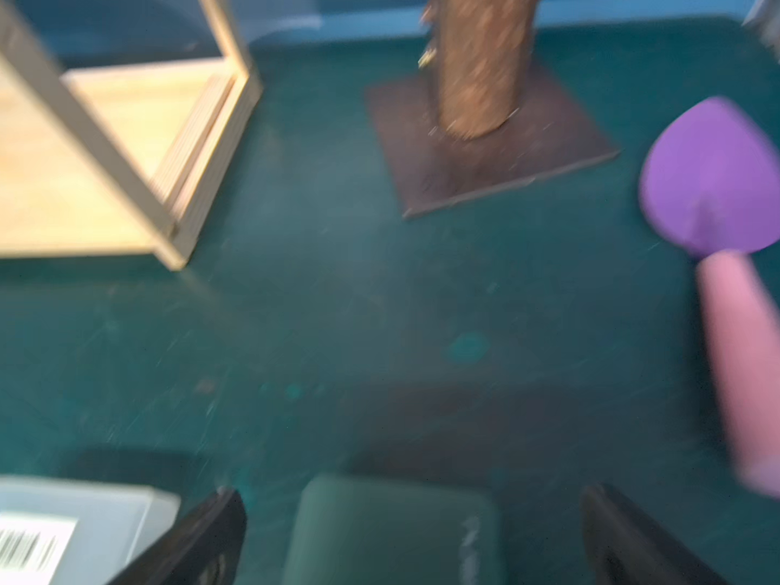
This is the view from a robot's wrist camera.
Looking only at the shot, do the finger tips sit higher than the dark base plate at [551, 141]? no
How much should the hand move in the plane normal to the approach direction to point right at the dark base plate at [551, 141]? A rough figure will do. right 10 centimetres; up 7 centimetres
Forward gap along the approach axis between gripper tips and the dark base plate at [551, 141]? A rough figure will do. approximately 21 centimetres
